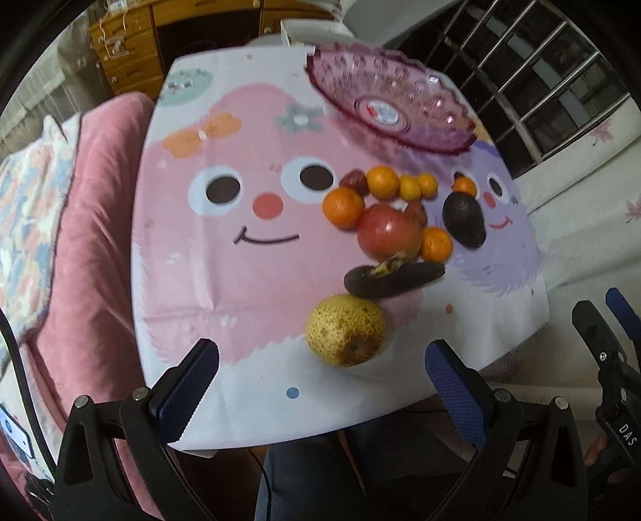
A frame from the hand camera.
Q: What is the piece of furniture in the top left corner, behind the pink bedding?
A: A wooden desk with drawers
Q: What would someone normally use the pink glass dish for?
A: It is normally used for holding or serving food such as fruit or snacks.
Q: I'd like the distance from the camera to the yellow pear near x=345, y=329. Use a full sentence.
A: The distance between the lens and the yellow pear near x=345, y=329 is 19.5 centimeters.
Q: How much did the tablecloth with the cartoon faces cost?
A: The photo doesn't show what the tablecloth cost, so I can't tell.
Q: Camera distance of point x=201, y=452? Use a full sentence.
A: The z-distance from the camera to point x=201, y=452 is 19.8 centimeters.
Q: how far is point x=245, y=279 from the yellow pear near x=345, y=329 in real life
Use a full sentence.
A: The estimated distance from point x=245, y=279 to the yellow pear near x=345, y=329 is 11.5 centimeters.
